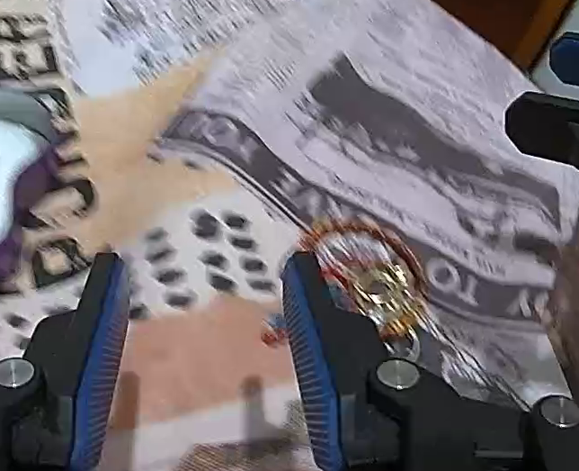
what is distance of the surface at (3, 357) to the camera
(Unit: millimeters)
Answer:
204
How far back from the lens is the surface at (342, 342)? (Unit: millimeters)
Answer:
96
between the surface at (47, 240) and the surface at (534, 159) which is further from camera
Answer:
surface at (534, 159)
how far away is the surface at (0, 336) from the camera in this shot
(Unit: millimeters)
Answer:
210
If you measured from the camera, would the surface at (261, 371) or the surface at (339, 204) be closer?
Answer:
surface at (261, 371)
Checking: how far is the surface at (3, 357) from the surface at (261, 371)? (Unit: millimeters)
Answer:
106
